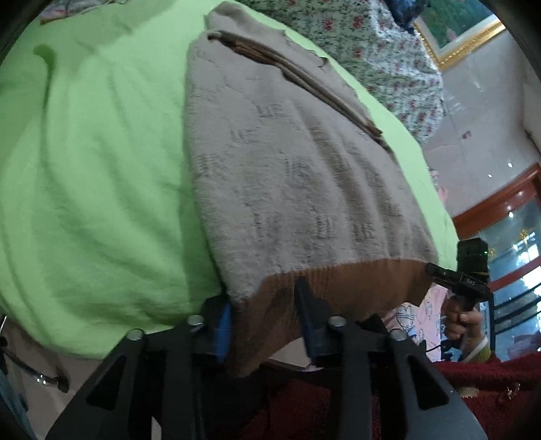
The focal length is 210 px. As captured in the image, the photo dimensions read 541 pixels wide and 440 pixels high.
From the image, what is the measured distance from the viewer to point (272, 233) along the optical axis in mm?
123

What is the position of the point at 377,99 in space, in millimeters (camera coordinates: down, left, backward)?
(-509, -442, -629)

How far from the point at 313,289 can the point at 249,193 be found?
0.245 ft

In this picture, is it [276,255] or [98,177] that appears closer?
[98,177]

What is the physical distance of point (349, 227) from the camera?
0.16 m

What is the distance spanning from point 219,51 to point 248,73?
0.05 m

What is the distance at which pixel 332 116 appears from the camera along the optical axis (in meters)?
0.25

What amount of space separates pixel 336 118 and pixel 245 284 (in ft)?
0.90

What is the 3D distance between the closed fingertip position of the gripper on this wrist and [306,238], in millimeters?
39

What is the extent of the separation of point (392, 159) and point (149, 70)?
0.44 meters

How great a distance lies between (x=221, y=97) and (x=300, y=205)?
0.11 meters

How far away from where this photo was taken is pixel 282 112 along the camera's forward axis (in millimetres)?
175

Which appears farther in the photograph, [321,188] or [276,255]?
[321,188]

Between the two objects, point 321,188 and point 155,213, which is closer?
point 155,213

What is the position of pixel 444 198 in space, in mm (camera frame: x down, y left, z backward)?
(-272, -1682, -1423)

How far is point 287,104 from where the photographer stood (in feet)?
0.61

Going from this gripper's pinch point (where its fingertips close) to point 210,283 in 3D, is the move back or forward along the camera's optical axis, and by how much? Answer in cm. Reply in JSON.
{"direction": "back", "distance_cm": 2.9}

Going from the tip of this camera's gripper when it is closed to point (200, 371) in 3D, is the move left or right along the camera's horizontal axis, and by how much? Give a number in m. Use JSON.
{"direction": "left", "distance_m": 0.023}

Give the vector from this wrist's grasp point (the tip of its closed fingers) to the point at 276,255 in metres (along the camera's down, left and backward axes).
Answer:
(-0.018, -0.006, 0.010)

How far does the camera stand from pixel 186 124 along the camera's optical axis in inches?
4.38

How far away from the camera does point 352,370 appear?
51mm

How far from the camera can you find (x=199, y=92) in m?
0.13

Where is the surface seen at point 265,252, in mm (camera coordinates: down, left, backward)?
(14, 1, -116)

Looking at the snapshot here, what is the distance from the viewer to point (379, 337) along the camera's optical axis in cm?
6.6

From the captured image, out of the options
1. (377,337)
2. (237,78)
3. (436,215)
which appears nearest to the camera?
(377,337)

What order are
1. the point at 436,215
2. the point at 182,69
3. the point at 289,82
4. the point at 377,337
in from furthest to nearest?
the point at 436,215 → the point at 289,82 → the point at 182,69 → the point at 377,337

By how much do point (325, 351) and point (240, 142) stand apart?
0.13 m
